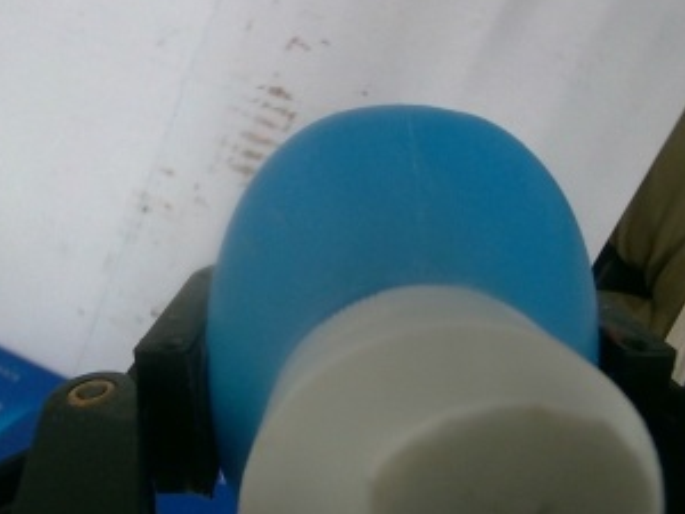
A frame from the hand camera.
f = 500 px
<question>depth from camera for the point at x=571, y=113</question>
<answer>12.7 in.</answer>
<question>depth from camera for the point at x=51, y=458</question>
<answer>2.3 in.</answer>
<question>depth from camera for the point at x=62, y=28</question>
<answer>13.2 in.</answer>
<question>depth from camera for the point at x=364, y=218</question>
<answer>3.1 in.</answer>
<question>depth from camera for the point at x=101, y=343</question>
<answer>14.4 in.</answer>
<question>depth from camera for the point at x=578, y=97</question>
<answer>12.6 in.</answer>
